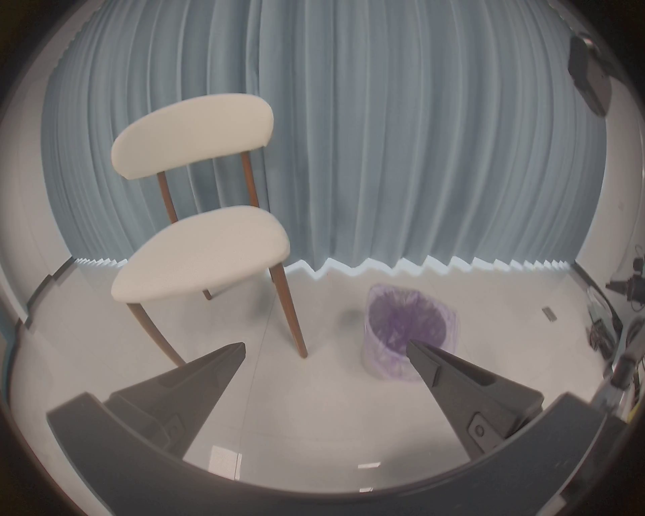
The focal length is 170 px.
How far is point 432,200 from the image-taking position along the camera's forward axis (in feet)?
2.319

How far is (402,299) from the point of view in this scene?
1.545 ft

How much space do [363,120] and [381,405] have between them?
952 mm

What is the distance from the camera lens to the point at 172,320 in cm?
62.9

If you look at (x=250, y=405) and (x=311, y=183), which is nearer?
(x=250, y=405)

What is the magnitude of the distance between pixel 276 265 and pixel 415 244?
2.638ft

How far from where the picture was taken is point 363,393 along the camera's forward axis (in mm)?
445

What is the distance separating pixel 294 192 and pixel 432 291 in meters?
0.828

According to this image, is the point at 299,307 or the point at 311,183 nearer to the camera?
the point at 311,183

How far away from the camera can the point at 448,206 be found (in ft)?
2.527

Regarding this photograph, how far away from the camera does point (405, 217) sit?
0.726 metres

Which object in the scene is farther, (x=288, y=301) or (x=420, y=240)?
(x=420, y=240)

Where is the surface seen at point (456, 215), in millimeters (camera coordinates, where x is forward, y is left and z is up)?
(752, -692, 229)

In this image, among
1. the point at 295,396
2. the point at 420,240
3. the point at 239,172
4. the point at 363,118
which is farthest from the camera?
the point at 420,240

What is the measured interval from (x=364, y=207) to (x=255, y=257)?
594 mm

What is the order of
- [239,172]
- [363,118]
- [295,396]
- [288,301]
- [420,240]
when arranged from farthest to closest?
1. [420,240]
2. [239,172]
3. [363,118]
4. [295,396]
5. [288,301]

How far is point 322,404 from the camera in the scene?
0.421m

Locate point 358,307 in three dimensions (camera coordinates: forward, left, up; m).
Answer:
(0.734, -0.154, -0.210)

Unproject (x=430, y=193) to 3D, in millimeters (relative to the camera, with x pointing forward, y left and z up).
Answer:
(699, -500, 306)

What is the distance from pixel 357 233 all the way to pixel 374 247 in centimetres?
19.0

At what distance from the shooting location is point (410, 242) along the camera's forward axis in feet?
2.920

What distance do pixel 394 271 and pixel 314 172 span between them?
0.661 m

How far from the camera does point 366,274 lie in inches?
35.84
